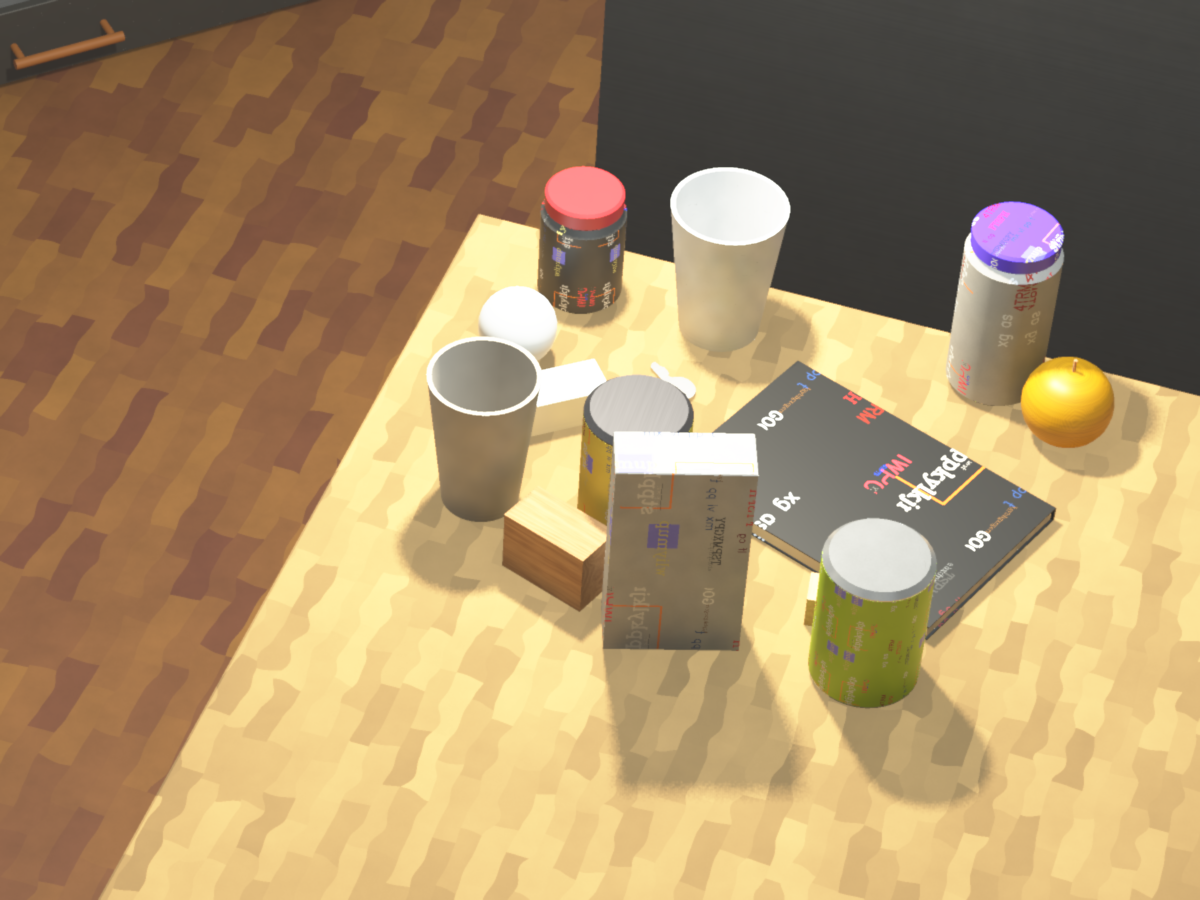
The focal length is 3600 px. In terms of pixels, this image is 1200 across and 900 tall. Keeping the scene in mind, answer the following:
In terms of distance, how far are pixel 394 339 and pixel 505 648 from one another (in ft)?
4.063

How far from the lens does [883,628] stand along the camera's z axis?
2.308 metres

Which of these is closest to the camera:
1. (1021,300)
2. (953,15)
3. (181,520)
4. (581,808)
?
(581,808)

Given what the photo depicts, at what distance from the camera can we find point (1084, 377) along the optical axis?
8.267 ft

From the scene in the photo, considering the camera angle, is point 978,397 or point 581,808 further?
point 978,397

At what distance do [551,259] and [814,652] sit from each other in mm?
400

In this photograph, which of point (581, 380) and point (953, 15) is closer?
point (581, 380)

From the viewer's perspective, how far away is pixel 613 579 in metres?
2.345

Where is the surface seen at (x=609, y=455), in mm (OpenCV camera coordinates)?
(6, 4, 2387)

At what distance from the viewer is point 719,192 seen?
2.590m

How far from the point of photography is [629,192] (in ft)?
10.207

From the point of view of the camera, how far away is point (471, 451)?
241.5cm

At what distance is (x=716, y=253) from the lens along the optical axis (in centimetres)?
253.0

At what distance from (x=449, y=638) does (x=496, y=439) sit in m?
0.136

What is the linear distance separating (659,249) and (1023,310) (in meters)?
0.683

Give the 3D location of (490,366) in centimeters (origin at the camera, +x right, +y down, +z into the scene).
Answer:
(-7.5, -5.7, 245.2)

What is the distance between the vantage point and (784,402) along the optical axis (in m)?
2.555
